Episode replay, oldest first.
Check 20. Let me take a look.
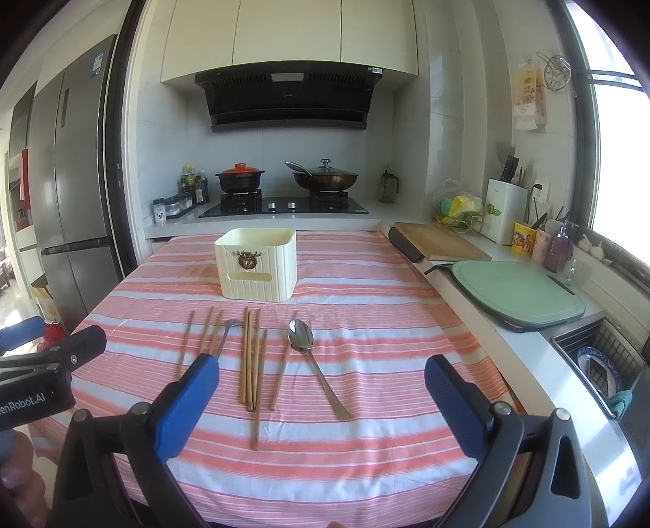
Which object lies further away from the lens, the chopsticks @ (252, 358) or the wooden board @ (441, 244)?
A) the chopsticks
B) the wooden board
B

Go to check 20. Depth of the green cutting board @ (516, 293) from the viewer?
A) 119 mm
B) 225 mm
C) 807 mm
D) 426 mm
D

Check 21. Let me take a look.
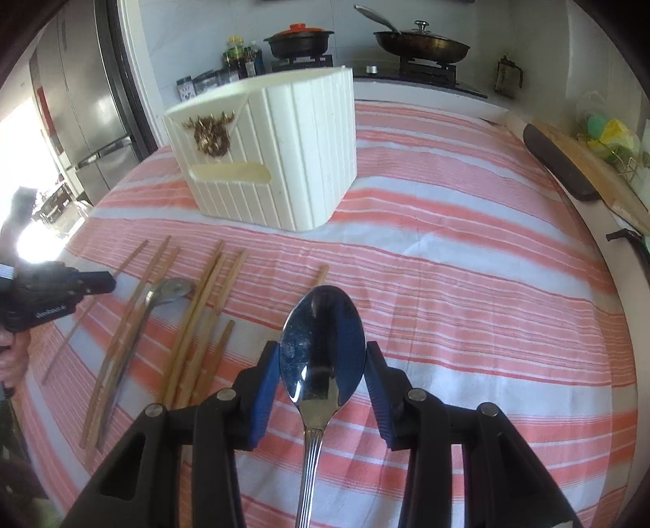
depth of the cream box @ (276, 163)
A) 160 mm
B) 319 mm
A

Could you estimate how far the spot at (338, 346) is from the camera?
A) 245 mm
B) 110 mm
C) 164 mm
B

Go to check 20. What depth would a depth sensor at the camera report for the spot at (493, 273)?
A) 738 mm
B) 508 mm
B

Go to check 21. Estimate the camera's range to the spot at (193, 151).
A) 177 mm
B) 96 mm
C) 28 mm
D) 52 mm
A

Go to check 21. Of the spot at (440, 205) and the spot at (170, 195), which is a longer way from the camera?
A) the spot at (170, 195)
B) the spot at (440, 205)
A

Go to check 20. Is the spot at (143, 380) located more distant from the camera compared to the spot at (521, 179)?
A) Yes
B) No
B

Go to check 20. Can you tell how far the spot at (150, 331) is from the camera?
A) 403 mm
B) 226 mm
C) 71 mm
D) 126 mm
A

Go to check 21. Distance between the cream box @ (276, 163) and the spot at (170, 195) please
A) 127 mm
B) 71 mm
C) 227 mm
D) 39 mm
C

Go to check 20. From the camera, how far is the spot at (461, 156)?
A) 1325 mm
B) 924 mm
B

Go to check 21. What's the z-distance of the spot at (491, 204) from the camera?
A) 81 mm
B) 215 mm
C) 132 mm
B

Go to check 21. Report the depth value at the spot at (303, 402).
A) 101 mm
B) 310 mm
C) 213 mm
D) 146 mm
A

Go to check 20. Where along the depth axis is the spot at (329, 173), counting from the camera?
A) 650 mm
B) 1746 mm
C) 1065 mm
C

